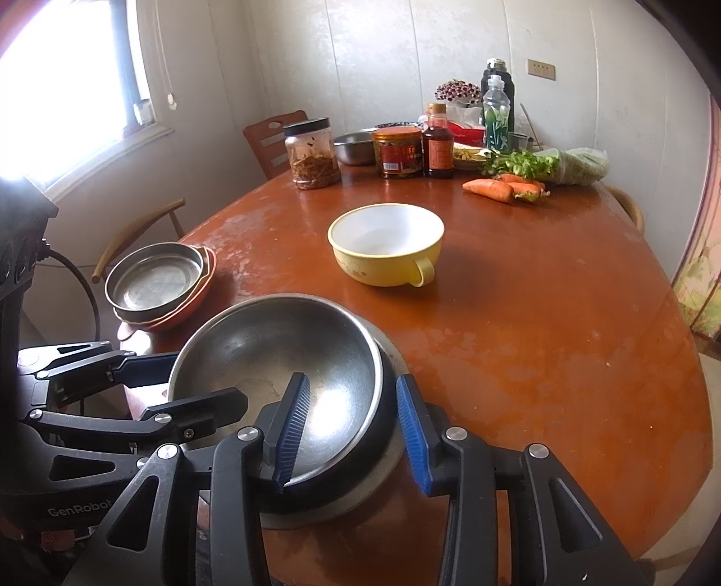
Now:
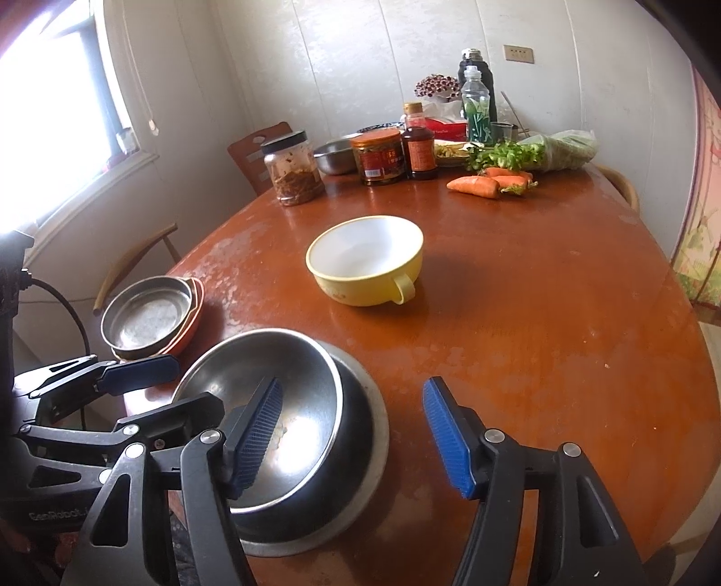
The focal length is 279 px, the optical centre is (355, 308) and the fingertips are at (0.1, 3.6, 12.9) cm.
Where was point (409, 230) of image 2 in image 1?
[430, 219]
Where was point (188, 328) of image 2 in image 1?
[197, 295]
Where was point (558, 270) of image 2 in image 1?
[564, 275]
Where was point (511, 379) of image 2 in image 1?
[518, 369]
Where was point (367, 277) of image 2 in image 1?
[390, 256]
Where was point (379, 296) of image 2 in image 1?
[398, 278]
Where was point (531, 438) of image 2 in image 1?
[535, 427]
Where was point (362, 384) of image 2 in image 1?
[386, 351]
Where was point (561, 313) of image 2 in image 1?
[565, 315]
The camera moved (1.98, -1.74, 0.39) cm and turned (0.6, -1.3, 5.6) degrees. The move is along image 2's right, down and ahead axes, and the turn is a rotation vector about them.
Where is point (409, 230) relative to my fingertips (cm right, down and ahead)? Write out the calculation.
In image 1: (430, 219)
Lens distortion: too large to triangulate
Depth by eye ~ 26.9 cm
Right of the camera ~ 5.4 cm
Down from the camera ~ -7.8 cm
From the fingertips = (right, down, depth) - fingertips = (5.4, -7.8, 26.9) - (0.1, 3.6, 12.9) = (5.3, -11.4, 14.0) cm
Would closing now pinch that exact spot? no
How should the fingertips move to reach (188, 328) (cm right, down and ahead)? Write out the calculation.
In image 1: (197, 295)
Lens distortion: too large to triangulate
Depth by eye ~ 26.0 cm
Right of the camera ~ -18.0 cm
Down from the camera ~ 2.2 cm
From the fingertips = (right, down, depth) - fingertips = (-18.0, 2.2, 26.0) - (0.1, 3.6, 12.9) = (-18.1, -1.4, 13.1) cm
Would closing now pinch that exact spot? no
